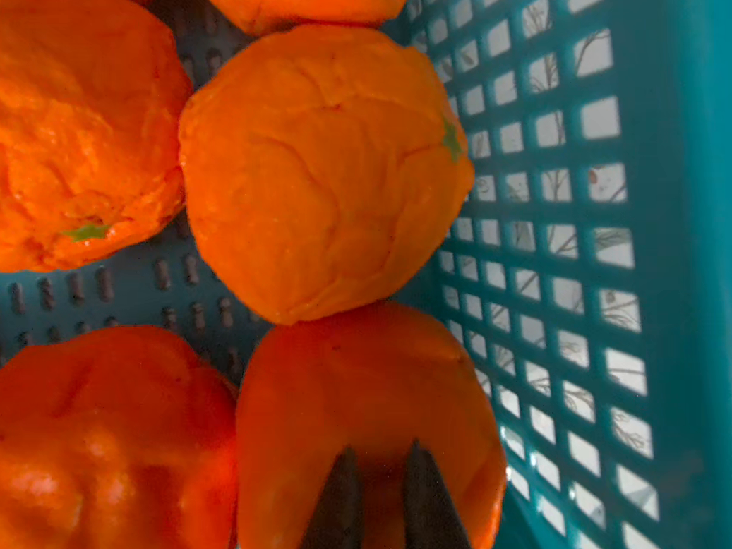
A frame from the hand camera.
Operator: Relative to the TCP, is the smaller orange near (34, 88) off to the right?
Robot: no
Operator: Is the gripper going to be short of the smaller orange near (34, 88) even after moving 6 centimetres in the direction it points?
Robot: no
